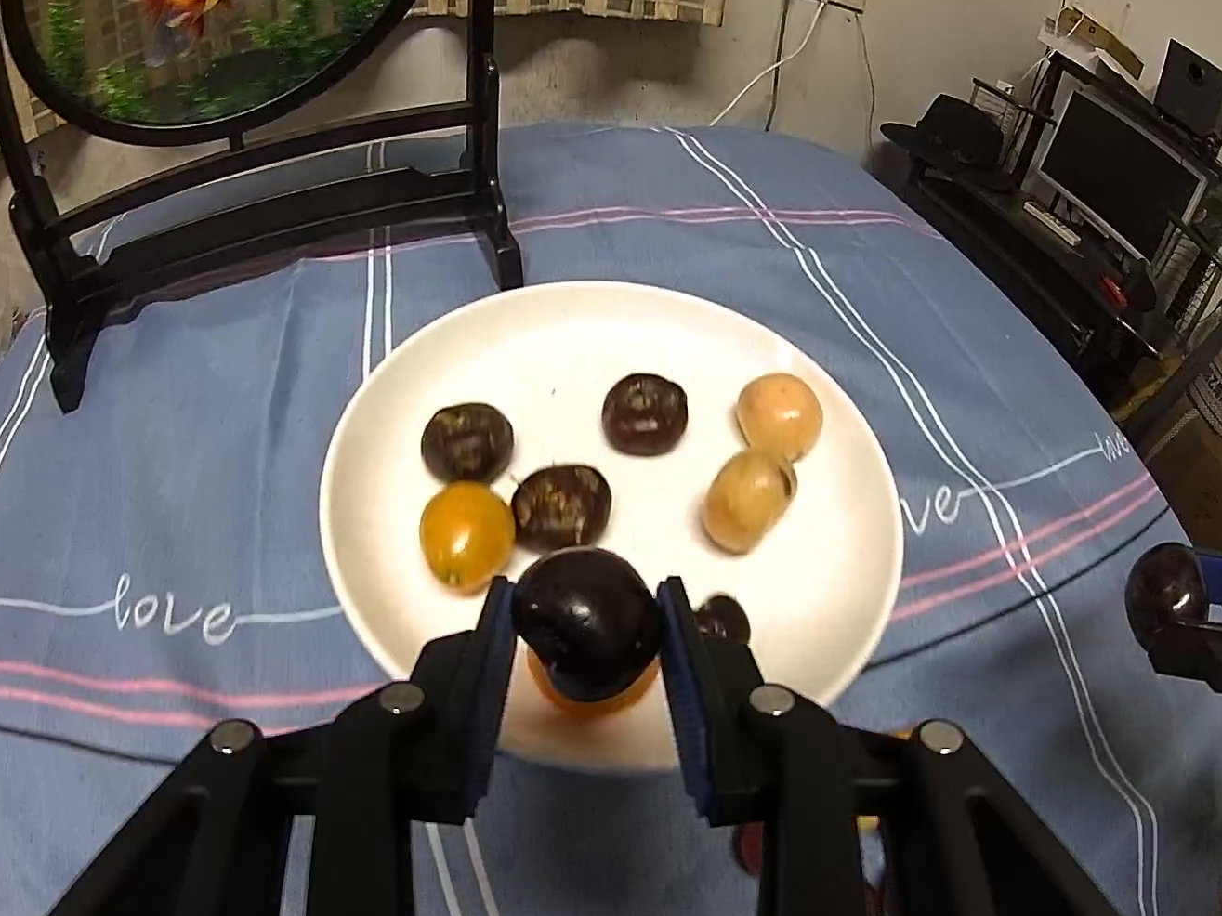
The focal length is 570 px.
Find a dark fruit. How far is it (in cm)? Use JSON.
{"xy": [467, 440], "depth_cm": 24.6}
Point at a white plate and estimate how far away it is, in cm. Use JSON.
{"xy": [539, 352], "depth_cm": 30.9}
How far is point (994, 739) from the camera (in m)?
0.19
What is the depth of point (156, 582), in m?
0.21
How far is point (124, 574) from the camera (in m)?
0.20
